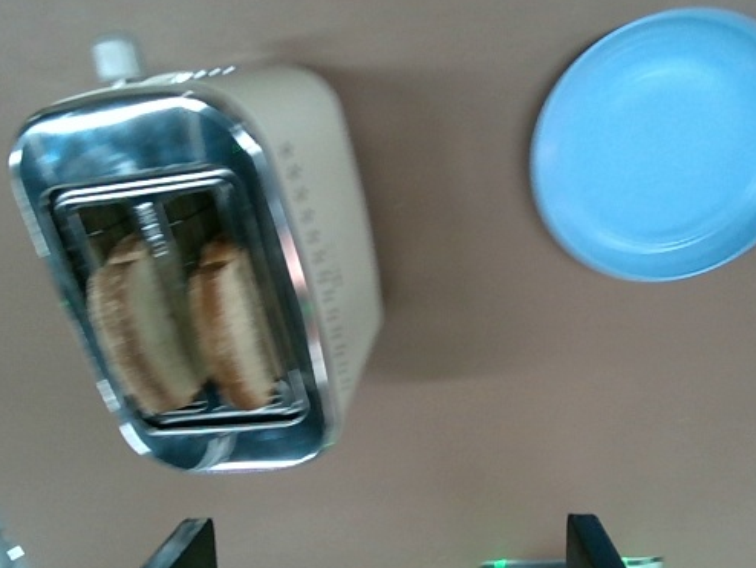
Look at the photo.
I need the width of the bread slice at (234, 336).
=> About 0.039 meters.
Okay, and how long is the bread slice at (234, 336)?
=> About 0.097 meters.
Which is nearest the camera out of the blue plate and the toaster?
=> The toaster.
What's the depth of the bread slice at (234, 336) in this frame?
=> About 0.321 meters.
